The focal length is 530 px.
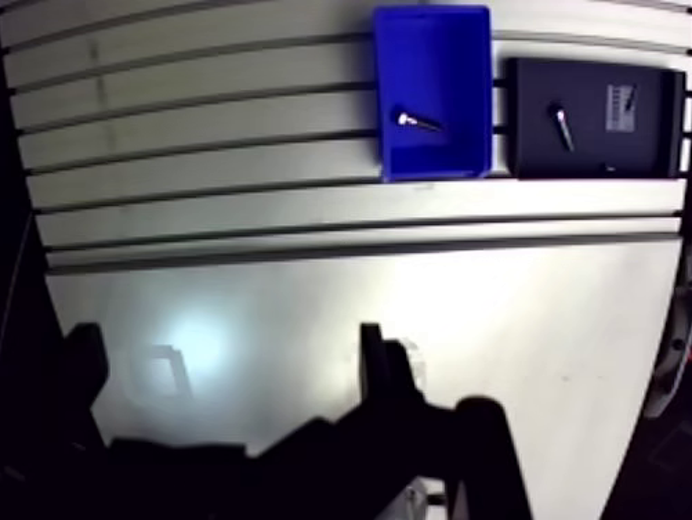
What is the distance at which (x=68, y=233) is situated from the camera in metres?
0.57

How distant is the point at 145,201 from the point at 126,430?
343 millimetres

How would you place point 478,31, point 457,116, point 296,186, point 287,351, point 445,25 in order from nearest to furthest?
point 478,31 → point 445,25 → point 457,116 → point 296,186 → point 287,351

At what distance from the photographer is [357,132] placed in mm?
539

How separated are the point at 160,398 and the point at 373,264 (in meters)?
0.34

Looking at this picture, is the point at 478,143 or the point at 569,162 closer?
the point at 478,143

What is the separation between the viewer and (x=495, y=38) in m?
0.50

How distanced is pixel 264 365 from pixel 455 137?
346 millimetres

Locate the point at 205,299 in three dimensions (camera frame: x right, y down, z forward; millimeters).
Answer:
(-162, 45, 594)

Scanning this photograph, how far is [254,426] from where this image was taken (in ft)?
2.20

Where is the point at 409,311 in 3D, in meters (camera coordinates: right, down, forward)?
(0.073, 0.059, 0.604)

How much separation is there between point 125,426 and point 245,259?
1.065 ft

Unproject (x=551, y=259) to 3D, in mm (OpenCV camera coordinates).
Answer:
(236, -2, 576)

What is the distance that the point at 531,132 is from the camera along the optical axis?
52.3 cm

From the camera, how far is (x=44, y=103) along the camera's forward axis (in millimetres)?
508

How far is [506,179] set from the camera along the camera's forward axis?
0.55m

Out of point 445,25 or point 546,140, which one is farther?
point 546,140

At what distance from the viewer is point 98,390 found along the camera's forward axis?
6.21 inches

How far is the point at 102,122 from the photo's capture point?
20.44 inches

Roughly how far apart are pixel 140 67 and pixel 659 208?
0.61 m

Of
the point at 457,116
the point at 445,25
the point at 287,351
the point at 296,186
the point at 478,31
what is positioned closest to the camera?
the point at 478,31

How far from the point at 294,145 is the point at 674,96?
1.389 feet
